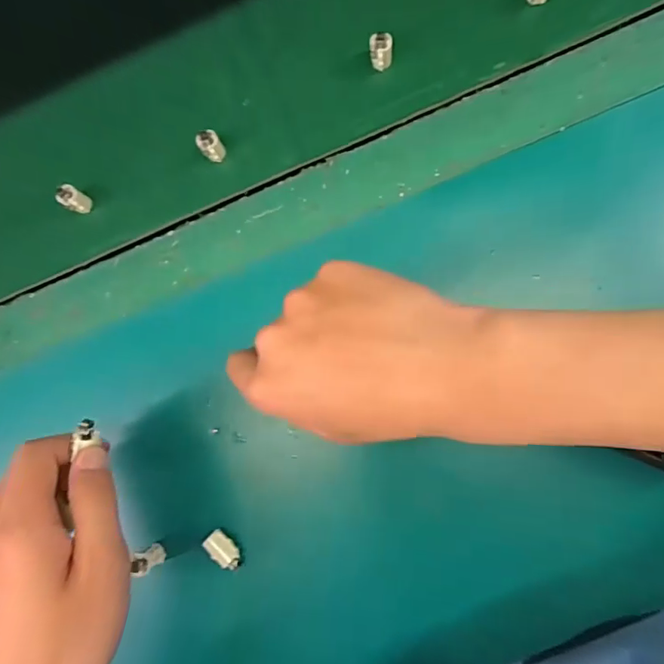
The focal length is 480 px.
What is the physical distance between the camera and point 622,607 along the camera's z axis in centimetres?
31.1

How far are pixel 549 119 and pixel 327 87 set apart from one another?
0.159 meters

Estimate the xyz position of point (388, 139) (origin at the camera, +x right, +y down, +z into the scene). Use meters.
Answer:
(0.040, -0.135, 0.339)

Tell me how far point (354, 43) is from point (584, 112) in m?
0.170

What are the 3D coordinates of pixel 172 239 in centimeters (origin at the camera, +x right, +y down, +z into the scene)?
(-11.6, -6.7, 35.2)

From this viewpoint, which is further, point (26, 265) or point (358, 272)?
point (26, 265)

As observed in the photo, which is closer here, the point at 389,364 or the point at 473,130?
the point at 389,364

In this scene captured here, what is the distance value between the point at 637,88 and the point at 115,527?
41.2cm

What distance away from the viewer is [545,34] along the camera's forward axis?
0.352 m

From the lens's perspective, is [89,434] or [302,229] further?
[302,229]

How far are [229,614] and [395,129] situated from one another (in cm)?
38.3

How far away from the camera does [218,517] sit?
1.213ft

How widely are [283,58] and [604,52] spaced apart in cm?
22.1

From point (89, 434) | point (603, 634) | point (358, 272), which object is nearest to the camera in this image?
point (358, 272)

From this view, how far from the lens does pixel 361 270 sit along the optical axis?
9.01 inches

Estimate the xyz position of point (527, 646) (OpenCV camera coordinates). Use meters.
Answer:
(0.130, 0.210, 0.324)

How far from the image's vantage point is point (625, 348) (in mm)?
183

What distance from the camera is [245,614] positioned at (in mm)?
377

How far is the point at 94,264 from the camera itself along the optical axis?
356 mm

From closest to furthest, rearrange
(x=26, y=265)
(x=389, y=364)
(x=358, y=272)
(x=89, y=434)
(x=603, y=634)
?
(x=389, y=364) → (x=358, y=272) → (x=89, y=434) → (x=603, y=634) → (x=26, y=265)

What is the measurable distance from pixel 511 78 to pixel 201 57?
223mm

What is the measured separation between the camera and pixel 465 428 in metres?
0.194

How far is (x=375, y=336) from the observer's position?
0.673 ft
